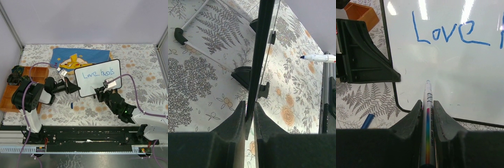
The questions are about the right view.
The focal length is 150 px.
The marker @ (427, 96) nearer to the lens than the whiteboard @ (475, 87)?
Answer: yes
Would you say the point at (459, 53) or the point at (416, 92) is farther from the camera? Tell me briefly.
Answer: The farther one is the point at (416, 92).
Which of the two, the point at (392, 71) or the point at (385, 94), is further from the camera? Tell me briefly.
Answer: The point at (385, 94) sits farther back.
